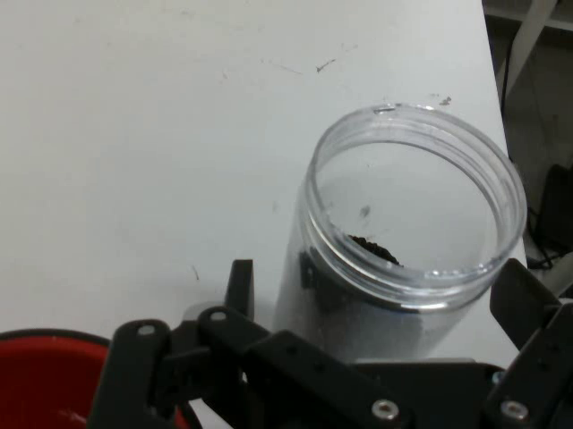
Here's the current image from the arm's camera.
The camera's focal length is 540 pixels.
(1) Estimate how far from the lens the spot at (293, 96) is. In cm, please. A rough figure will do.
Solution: It's 41 centimetres away.
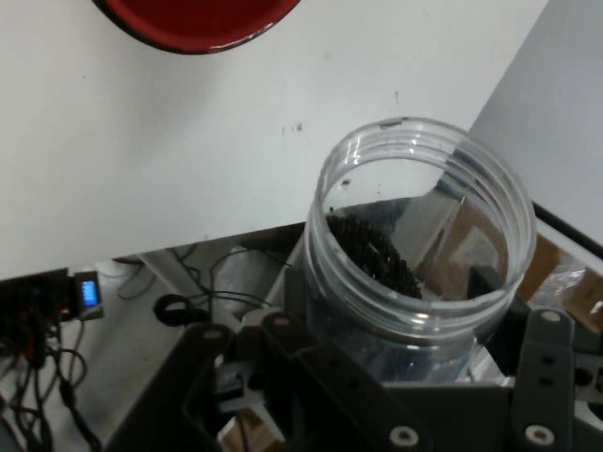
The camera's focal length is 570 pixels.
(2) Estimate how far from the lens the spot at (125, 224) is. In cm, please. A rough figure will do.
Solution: It's 38 centimetres away.
